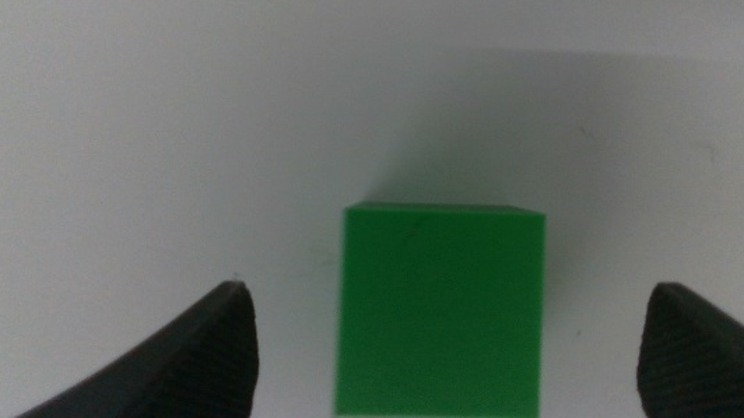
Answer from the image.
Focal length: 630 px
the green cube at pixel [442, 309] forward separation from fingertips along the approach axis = 3 cm
